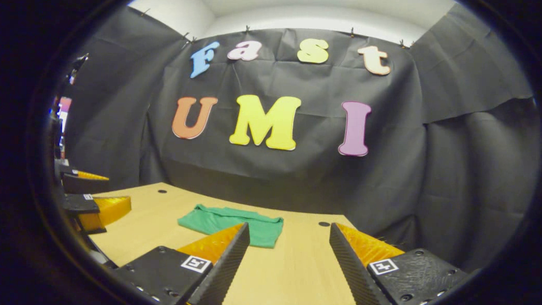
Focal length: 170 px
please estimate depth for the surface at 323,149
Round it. 30 inches.
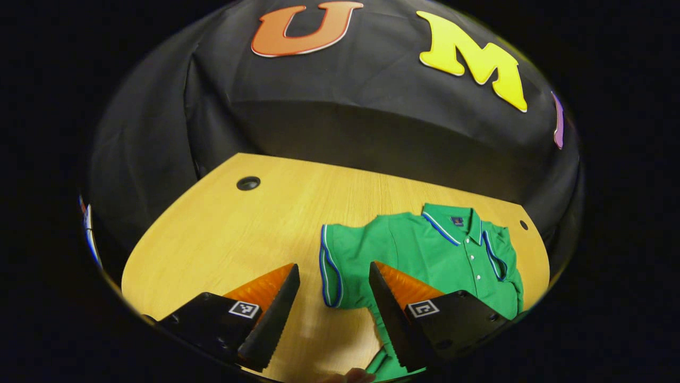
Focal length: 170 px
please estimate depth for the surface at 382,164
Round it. 16 inches.
